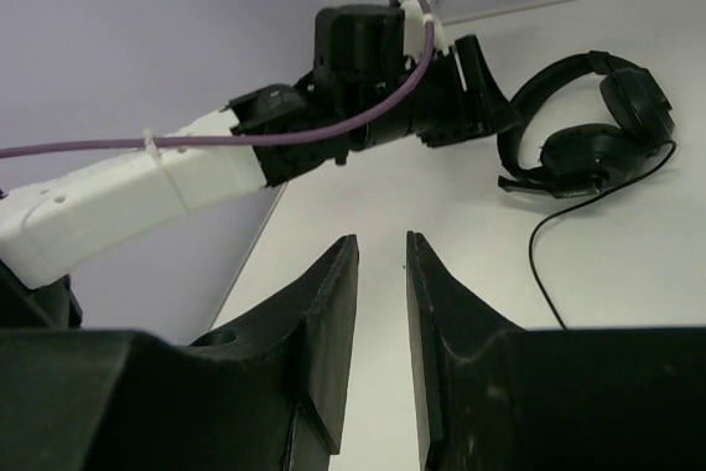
To find the headphones in a copy of this photo flipped top-to-bottom, should you look on the right or left?
Right
Is the headphones most distant from the right or left edge of the photo?
Left
On which side should I place a label so it stays clear of the dark earcup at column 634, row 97, left or right?
Left
